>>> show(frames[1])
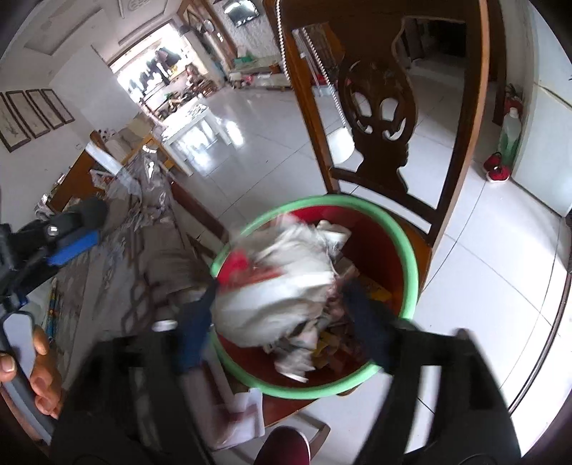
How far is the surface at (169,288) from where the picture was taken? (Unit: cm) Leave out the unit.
20.6

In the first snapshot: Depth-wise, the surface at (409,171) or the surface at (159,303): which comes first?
surface at (159,303)

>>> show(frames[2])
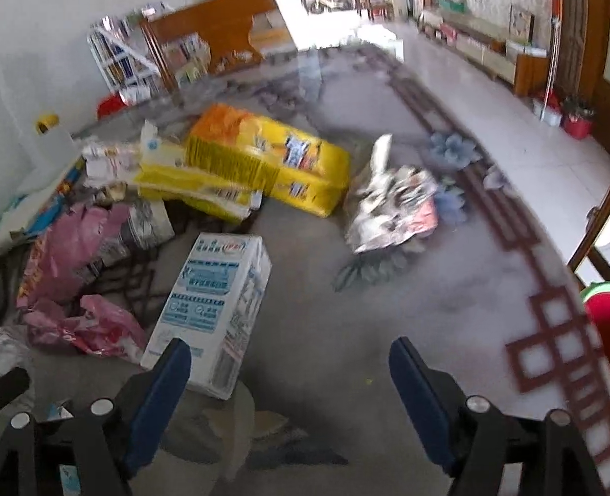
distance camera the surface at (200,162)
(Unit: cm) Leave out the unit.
24.4

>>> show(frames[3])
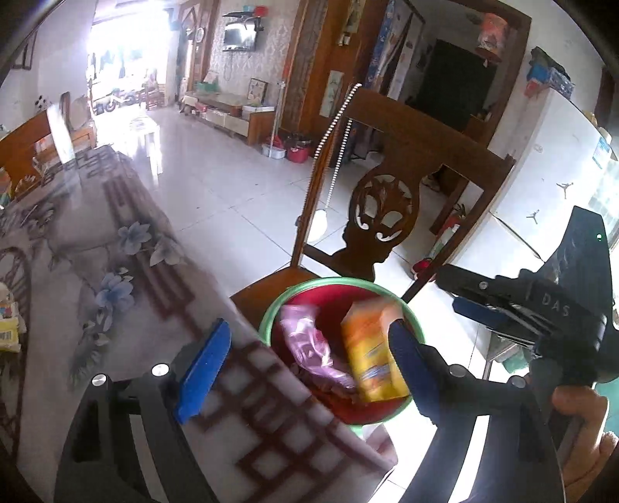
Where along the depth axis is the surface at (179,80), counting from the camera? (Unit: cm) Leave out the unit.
301.4

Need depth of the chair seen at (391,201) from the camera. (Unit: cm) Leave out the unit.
50.5

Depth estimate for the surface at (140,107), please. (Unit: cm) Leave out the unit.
295.1

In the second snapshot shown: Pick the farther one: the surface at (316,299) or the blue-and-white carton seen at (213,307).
surface at (316,299)

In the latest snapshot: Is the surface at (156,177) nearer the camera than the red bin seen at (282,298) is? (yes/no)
No

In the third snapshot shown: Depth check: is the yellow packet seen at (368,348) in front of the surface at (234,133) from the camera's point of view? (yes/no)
Yes

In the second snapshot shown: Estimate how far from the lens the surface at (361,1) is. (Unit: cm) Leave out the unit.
366.5

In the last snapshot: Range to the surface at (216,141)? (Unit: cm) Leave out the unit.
225.7

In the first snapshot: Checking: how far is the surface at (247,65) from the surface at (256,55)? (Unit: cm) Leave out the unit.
24.9

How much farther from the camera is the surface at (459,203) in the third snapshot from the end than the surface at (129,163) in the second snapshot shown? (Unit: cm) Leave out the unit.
54.2

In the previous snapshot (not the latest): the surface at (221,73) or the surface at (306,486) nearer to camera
surface at (306,486)

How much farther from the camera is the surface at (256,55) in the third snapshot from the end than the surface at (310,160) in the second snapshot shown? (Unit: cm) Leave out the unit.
241.3

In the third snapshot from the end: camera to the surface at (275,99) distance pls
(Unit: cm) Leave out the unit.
230.9

